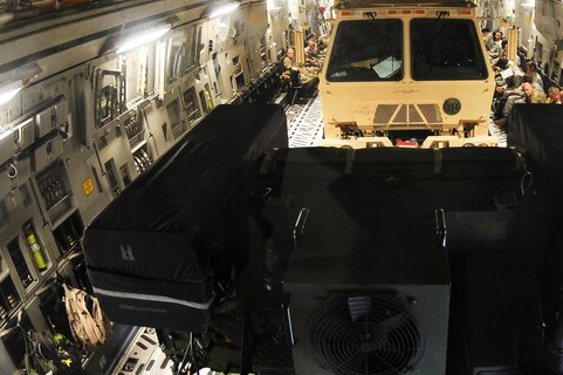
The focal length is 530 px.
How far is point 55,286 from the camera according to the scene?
24.2 ft

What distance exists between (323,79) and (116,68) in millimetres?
3275

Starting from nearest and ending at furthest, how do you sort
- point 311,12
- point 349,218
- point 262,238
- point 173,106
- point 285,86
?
point 349,218 < point 262,238 < point 173,106 < point 285,86 < point 311,12

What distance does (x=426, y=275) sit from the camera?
2.46 metres

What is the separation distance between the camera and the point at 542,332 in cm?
260

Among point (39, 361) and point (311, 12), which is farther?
point (311, 12)

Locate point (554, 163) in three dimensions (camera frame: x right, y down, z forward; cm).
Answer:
(185, -16, 327)

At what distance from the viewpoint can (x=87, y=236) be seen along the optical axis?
3235mm

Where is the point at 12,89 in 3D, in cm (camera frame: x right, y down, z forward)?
(-272, -106, 620)

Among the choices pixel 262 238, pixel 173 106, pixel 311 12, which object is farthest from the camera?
pixel 311 12

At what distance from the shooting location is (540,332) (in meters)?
2.61

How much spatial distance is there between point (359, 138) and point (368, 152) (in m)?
4.67

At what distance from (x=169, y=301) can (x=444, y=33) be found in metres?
6.48

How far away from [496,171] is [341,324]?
1450 millimetres

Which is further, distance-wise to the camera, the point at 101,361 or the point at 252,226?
the point at 101,361

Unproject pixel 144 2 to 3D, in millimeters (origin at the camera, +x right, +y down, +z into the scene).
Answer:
(-2104, -2997, 8911)

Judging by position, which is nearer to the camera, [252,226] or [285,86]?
[252,226]

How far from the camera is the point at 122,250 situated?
3.24 m

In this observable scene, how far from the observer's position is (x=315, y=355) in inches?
109

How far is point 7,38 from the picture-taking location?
6.08m

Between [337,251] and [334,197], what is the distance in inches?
20.4

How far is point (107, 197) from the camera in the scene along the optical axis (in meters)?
8.97

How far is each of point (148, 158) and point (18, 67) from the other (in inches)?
173
